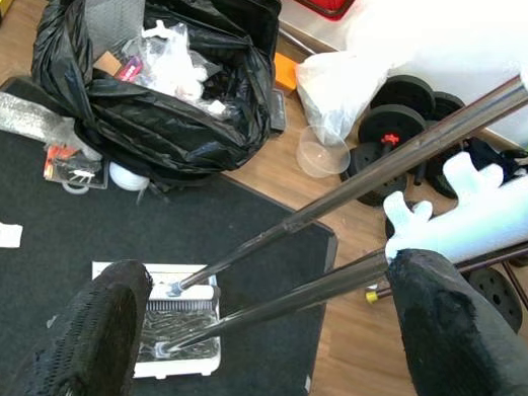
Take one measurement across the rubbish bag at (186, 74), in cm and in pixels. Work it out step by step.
True span ≈ 49.4 cm
Opposite edges: (33, 61), (272, 82)
Span in the image = √((272 - 33)² + (82 - 61)²) = 240 px
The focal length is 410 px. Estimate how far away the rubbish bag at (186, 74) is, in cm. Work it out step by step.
Distance = focal length × true span / span in the image = 410 × 49.4 / 240 = 84.4 cm
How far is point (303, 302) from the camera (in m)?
0.359
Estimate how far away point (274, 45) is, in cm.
98.0
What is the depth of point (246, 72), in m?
0.945
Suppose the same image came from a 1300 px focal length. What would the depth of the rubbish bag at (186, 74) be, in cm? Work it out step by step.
Distance = focal length × true span / span in the image = 1300 × 49.4 / 240 = 267.6 cm
